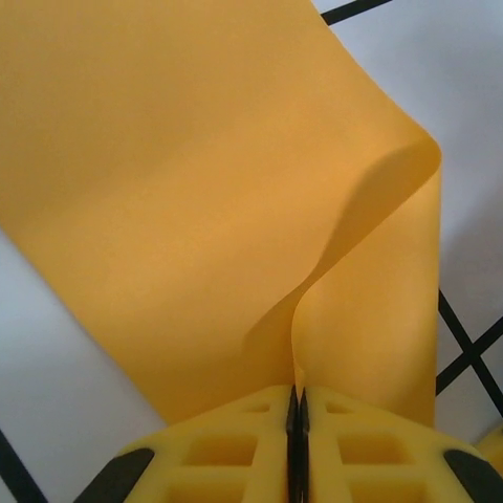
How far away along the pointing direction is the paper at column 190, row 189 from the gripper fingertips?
0.023 m
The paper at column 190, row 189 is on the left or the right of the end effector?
left
